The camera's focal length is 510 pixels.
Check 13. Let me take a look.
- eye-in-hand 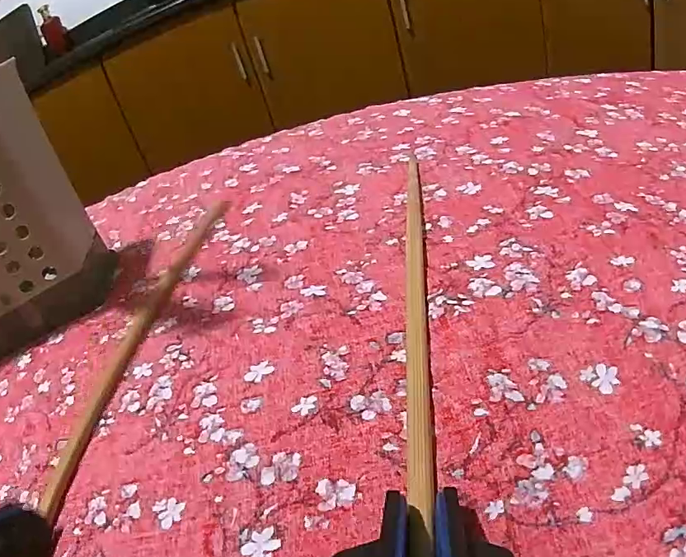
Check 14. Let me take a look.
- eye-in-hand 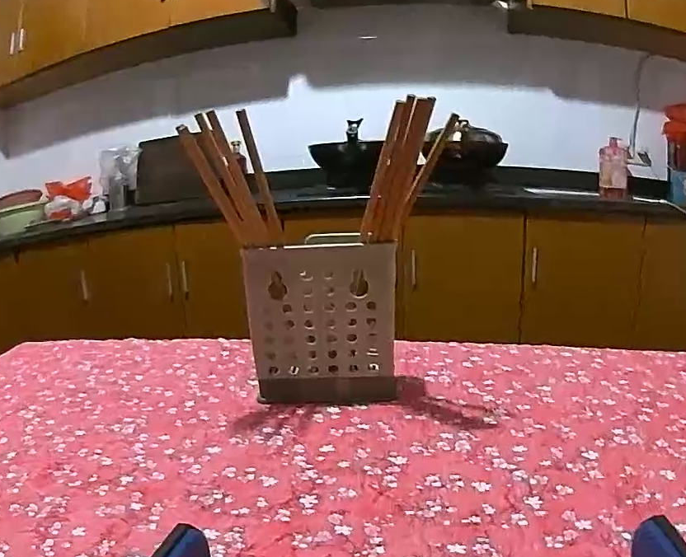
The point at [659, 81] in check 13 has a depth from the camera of 33.2 centimetres.
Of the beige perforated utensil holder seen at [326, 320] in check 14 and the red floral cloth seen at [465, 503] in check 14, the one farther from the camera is the beige perforated utensil holder.
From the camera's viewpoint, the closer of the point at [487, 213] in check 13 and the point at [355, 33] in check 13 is the point at [487, 213] in check 13.
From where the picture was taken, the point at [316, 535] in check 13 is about 12.5 centimetres away.
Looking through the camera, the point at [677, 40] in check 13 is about 127.1 centimetres away.
